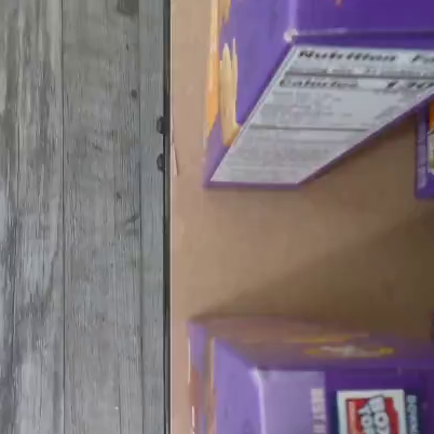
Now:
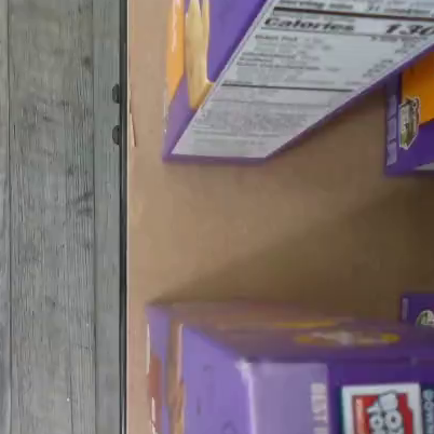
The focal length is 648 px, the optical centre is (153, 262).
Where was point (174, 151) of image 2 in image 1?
[213, 179]
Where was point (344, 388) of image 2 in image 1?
[339, 392]
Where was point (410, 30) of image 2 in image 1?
[407, 86]
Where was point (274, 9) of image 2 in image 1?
[286, 73]
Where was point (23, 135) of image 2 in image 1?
[75, 163]
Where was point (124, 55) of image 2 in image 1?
[168, 90]
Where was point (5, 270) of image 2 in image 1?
[59, 287]
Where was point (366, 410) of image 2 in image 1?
[358, 411]
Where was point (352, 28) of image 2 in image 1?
[356, 85]
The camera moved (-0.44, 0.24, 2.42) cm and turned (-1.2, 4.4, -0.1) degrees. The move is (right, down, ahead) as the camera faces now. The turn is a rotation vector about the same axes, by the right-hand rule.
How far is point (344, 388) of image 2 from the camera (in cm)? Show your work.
In image 1: (339, 392)
Lens distortion: small
With the camera's turn undone = (339, 392) rotated by (1.2, -4.4, 0.1) degrees = (285, 376)
Shift in x = 285 - 344 = -59 px
Pixels from centre = 285 - 153 = 132 px
Depth = (focal length * move right - pixels from centre * move ahead) / shift = (648 * (-0.44) - 132 * 2.42) / (-59) = (-285.12 - 319.44) / (-59) = -604.56 / (-59) = 10.2 cm
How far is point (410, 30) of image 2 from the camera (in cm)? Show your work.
In image 1: (407, 86)
Lens distortion: small
With the camera's turn undone = (407, 86) rotated by (1.2, -4.4, 0.1) degrees = (353, 77)
Shift in x = 353 - 410 = -57 px
Pixels from centre = 353 - 153 = 200 px
Depth = (focal length * move right - pixels from centre * move ahead) / shift = (648 * (-0.44) - 200 * 2.42) / (-57) = (-285.12 - 484) / (-57) = -769.12 / (-57) = 13.5 cm
